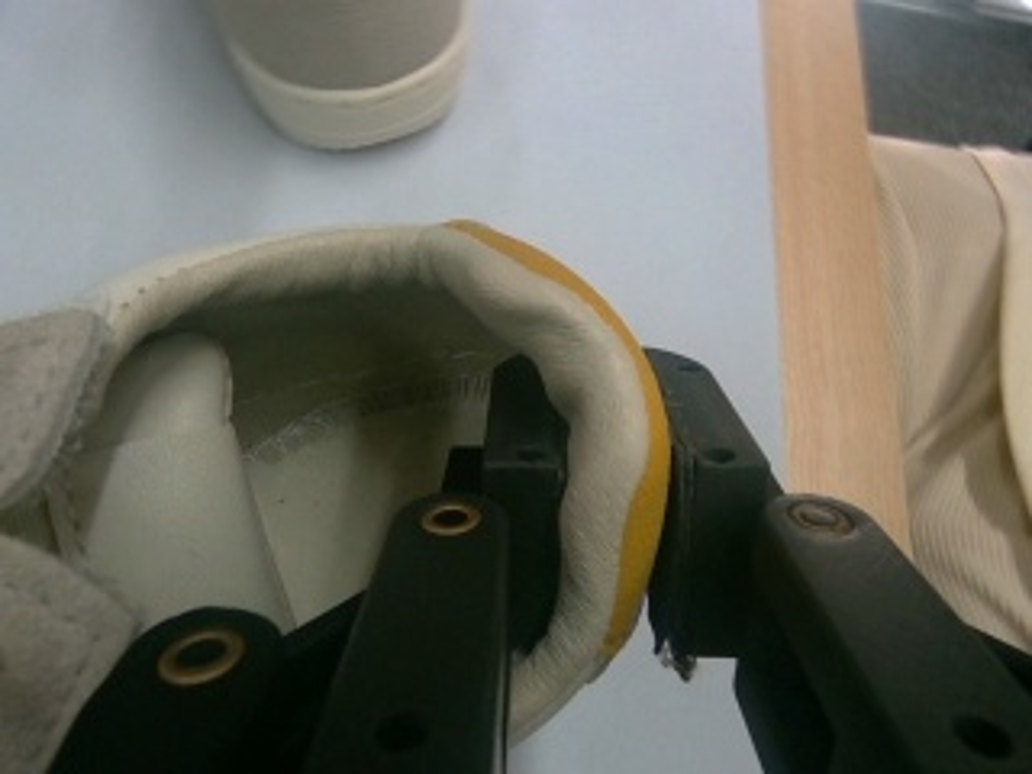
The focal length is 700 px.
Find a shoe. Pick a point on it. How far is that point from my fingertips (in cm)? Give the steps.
Where the fingertips would meet: pixel (588, 434), depth ≈ 11.4 cm
Shoe: pixel (349, 66), depth ≈ 15.9 cm
Ahead = object depth - fingertip depth = 15.9 - 11.4 = 4.5 cm
Right of the fingertips ≈ -5.1 cm
Down from the fingertips ≈ -8.1 cm
Straight-line distance = √(ahead² + right² + down²) = √(4.5² + (-5.1)² + (-8.1)²) = 10.6 cm
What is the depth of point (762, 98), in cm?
20.2
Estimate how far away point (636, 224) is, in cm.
18.3
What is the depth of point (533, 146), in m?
0.189
